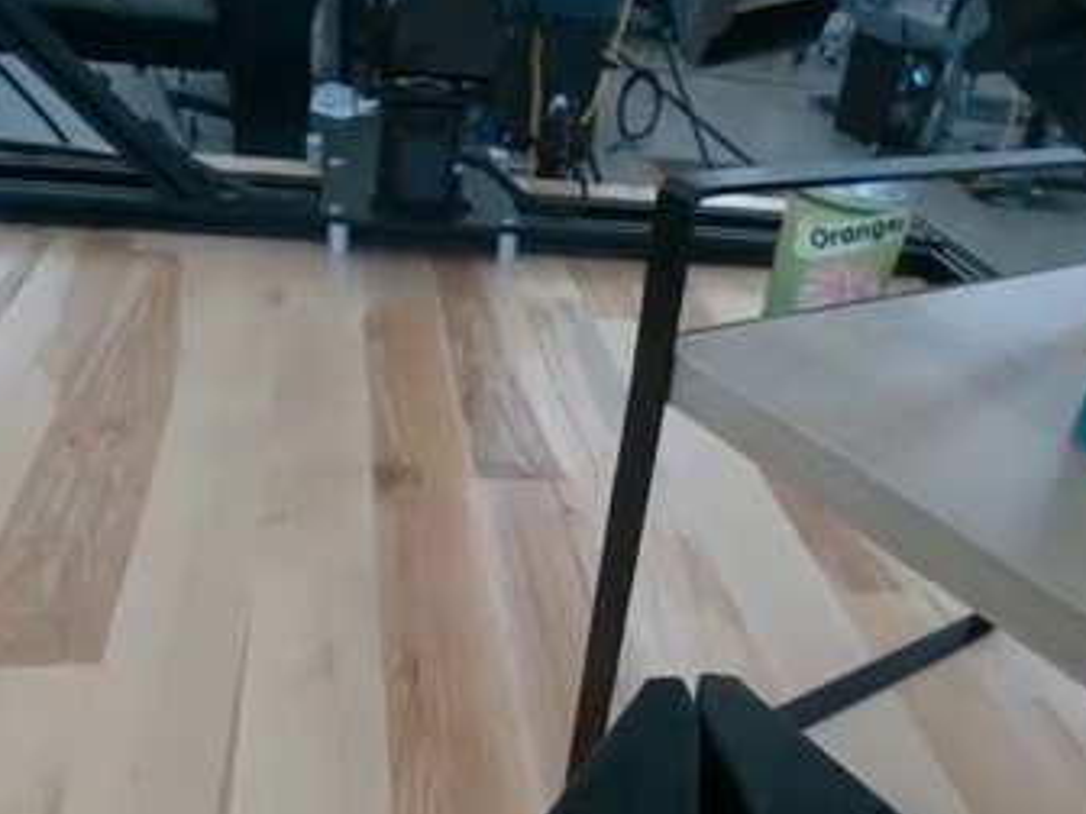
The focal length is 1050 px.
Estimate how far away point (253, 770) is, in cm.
30.2
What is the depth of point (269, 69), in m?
1.018
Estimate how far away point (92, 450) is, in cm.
43.2
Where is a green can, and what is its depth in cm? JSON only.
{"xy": [841, 221], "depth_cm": 55.1}
